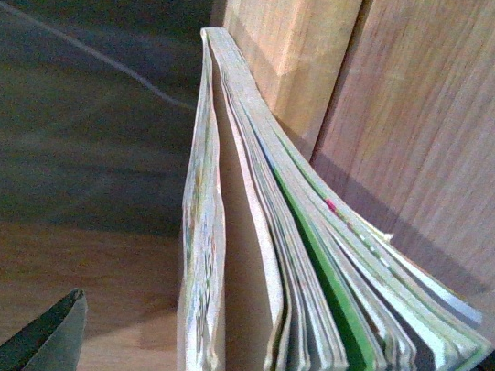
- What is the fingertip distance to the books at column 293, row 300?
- 2.8 cm
